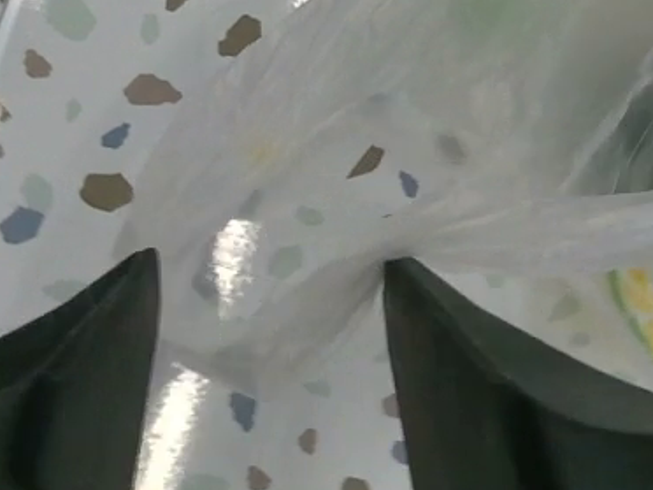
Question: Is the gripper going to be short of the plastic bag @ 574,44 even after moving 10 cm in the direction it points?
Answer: Yes.

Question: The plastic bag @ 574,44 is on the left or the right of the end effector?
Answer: Right.

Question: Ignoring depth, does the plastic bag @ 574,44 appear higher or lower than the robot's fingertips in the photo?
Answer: Higher.

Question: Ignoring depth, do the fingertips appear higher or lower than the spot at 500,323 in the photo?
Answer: Higher.

